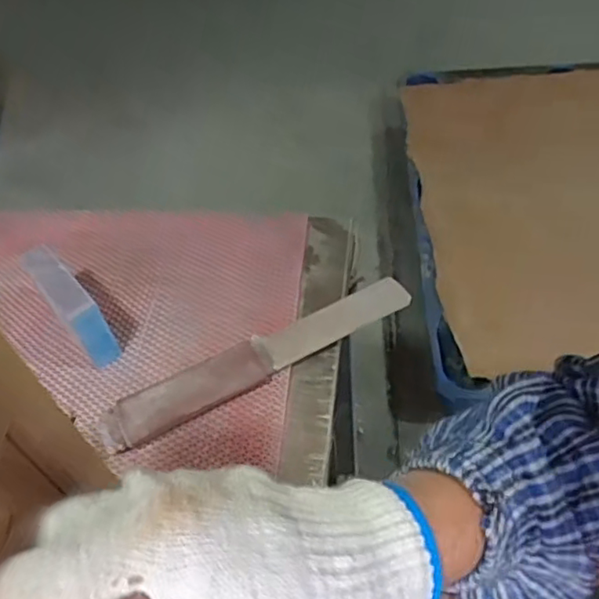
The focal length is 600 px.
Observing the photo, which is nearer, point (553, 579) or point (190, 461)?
point (553, 579)

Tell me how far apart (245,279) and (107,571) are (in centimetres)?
41.9

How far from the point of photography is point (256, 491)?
7.83 inches

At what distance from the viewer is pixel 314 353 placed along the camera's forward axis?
508 mm

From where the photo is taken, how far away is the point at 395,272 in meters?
1.63

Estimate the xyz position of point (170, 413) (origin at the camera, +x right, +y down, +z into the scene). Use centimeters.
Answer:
(-10.0, 8.9, 46.8)

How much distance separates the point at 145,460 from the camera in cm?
46.0

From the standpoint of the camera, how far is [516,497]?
0.23m

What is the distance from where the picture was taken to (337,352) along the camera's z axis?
0.52m

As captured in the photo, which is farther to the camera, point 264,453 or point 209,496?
point 264,453

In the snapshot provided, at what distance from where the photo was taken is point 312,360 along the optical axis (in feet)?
1.66

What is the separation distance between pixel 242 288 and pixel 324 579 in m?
0.41

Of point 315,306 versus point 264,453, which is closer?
point 264,453

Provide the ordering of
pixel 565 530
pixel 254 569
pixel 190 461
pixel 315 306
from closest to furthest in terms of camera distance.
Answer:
1. pixel 254 569
2. pixel 565 530
3. pixel 190 461
4. pixel 315 306

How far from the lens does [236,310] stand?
21.73 inches

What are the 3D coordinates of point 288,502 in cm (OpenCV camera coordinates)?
(-0.4, 6.7, 19.9)

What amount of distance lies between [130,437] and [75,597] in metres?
0.30

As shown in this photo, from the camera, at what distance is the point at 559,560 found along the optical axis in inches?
9.01

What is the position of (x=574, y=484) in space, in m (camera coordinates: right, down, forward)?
(0.110, 0.074, 0.242)

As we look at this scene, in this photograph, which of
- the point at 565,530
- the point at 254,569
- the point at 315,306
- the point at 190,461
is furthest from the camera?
the point at 315,306

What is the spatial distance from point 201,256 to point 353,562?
17.75 inches

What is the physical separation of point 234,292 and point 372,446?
2.664 feet

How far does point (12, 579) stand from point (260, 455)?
11.53 inches
